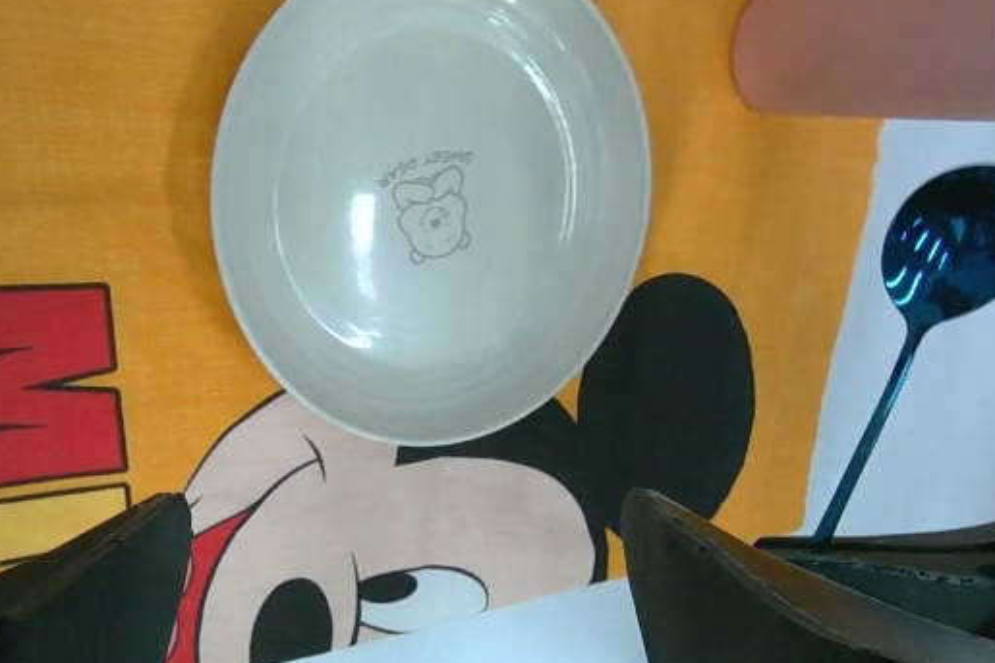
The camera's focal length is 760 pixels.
If a hook dragged the round pink cup horizontally until it lined up with the picture's centre, would it move right or left?
left
If the round pink cup were reflected across the gripper in the camera view, which side of the gripper would it end up on, left or right?
left
